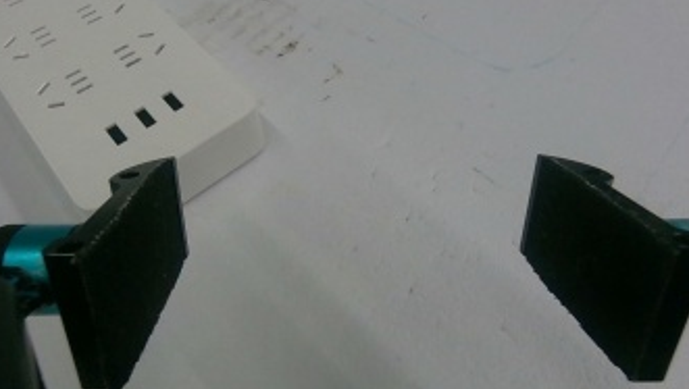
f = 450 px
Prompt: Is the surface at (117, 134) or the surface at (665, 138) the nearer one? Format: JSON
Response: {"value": "surface at (117, 134)"}

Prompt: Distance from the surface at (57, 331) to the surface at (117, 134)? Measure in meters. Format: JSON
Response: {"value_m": 0.084}

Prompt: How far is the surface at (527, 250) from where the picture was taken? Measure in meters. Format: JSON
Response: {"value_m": 0.114}

